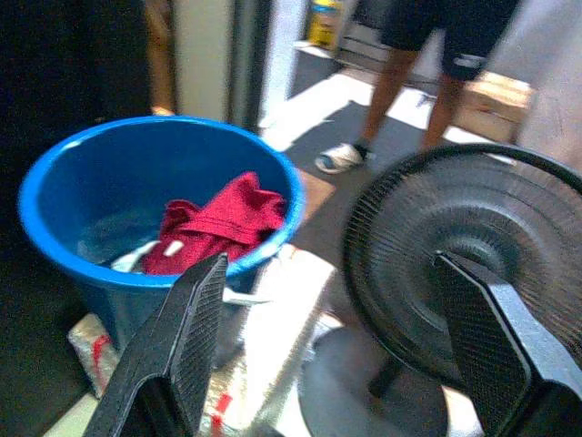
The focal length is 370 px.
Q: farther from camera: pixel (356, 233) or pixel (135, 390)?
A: I'd go with pixel (356, 233).
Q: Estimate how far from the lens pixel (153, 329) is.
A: That's 7.7 cm.
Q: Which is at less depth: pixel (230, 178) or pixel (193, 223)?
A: Pixel (193, 223) sits closer.
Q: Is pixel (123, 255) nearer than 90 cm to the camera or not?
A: yes
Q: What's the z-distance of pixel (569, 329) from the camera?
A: Its depth is about 43.2 cm.
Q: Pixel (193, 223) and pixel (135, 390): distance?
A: Around 41.8 cm.
